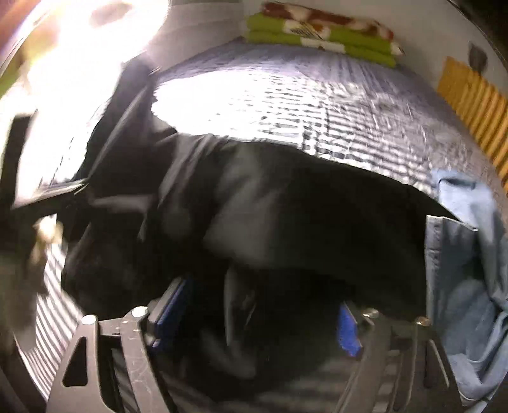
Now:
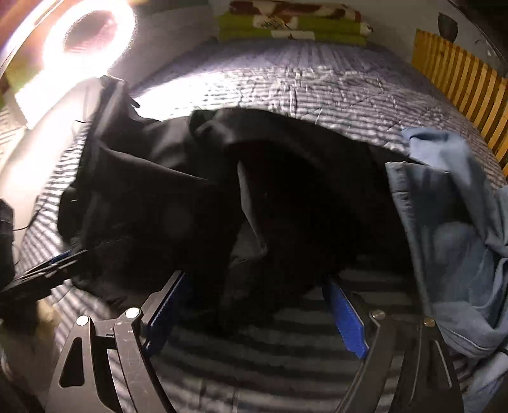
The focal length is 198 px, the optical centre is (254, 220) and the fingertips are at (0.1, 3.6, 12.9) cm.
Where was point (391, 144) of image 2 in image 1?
[420, 184]
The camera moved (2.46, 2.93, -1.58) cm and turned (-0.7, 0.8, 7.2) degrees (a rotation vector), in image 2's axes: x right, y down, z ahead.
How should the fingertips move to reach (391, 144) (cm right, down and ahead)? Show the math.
Same point in image 1: (420, 184)
Lens distortion: too large to triangulate
Estimated depth ≈ 22.1 cm
Right of the camera ≈ 20.1 cm
Down from the camera ≈ -11.2 cm
From the fingertips = (right, down, depth) - fingertips = (20.1, -11.2, 22.1) - (0.1, 3.6, 12.9) = (20.0, -14.8, 9.2) cm
Between the fingers? no
